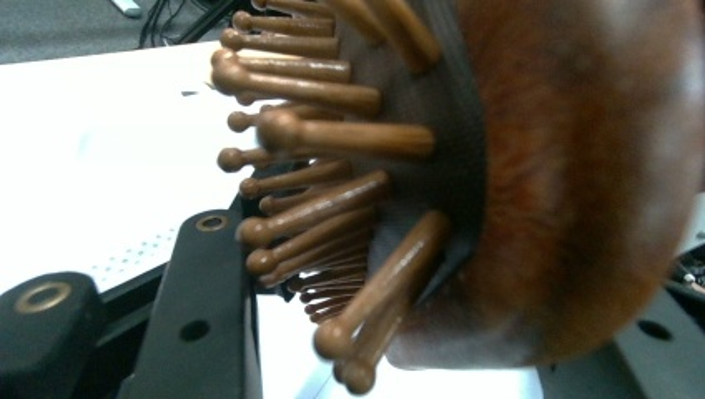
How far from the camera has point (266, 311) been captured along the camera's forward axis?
291 mm

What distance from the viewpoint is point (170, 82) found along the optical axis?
39.7 centimetres

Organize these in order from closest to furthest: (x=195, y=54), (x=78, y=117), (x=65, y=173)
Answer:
(x=65, y=173), (x=78, y=117), (x=195, y=54)

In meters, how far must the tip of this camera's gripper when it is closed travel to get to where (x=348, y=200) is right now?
0.032

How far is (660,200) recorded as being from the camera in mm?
39

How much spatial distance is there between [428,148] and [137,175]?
1.038 ft

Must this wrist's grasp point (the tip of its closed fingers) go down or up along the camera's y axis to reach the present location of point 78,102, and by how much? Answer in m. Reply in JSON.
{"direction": "up", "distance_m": 0.084}

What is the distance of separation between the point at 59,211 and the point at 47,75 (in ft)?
0.510

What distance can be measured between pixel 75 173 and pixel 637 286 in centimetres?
35.0

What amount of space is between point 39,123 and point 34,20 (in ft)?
4.375

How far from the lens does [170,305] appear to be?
6.3cm

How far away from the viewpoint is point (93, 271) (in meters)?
0.248

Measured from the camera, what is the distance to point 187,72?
16.54 inches

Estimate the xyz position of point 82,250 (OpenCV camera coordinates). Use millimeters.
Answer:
(-191, 36, 253)

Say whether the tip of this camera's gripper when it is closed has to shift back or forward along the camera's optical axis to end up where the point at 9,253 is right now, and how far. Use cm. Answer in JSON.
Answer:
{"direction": "forward", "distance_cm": 12.3}

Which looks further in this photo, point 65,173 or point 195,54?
point 195,54

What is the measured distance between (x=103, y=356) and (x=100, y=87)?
1.219 feet

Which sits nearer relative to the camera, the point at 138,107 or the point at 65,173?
the point at 65,173

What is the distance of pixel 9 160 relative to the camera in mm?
265

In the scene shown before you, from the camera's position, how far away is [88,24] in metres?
1.334

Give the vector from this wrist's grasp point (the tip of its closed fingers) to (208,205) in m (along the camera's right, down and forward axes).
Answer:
(-0.133, 0.010, 0.214)

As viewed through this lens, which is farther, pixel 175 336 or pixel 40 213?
pixel 40 213

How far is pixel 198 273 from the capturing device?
71mm

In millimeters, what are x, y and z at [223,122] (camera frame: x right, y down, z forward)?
(-142, -85, 395)

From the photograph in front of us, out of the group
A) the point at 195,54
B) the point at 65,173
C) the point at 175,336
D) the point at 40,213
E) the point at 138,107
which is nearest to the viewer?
the point at 175,336

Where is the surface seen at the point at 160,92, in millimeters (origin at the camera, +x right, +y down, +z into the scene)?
(-204, -114, 380)

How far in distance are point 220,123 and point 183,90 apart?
5.7 centimetres
